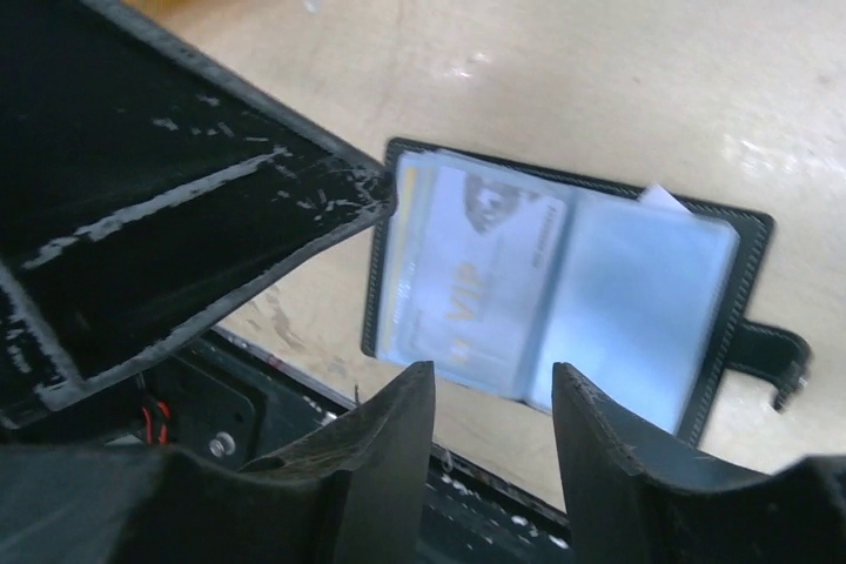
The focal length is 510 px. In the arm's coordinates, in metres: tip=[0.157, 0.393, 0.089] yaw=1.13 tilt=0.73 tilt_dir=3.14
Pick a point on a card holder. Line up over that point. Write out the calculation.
Card holder: pixel (757, 349)
Spot straight below the gripper: (550, 327)
Error right in the image ≈ 0.078 m
Error up in the image ≈ -0.004 m
Image right, in the arm's axes = (cos(yaw), sin(yaw)) = (cos(1.13), sin(1.13)) = (0.427, 0.904)
Image up, in the arm's axes = (-sin(yaw), cos(yaw)) = (-0.904, 0.427)
Move = error right × image right + error up × image up = 0.078 × (0.427, 0.904) + (-0.004) × (-0.904, 0.427) = (0.037, 0.069) m
Goal = tip + move = (0.157, 0.393) + (0.037, 0.069) = (0.194, 0.462) m
Length of the move = √(0.037² + 0.069²) = 0.078 m
Lined up to begin with (within 0.02 m)? 0.078 ≥ 0.02, so no
